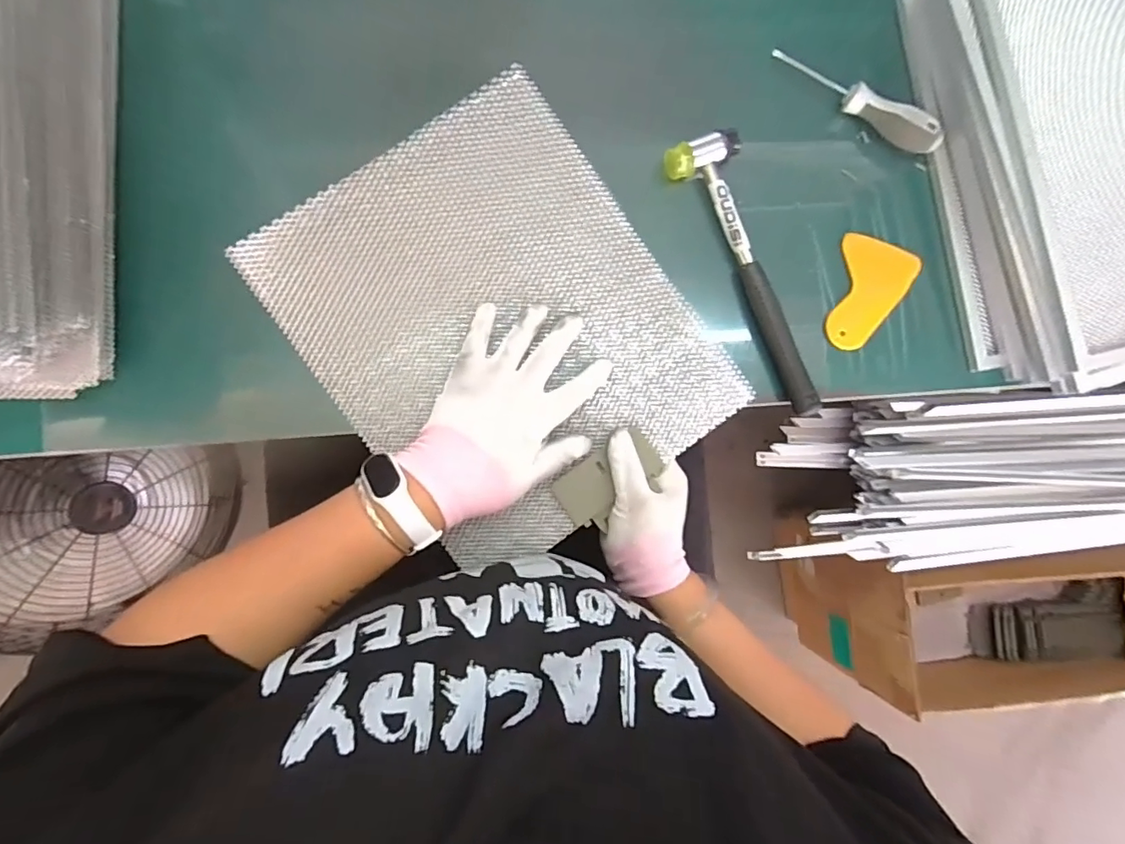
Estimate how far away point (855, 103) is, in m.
0.442
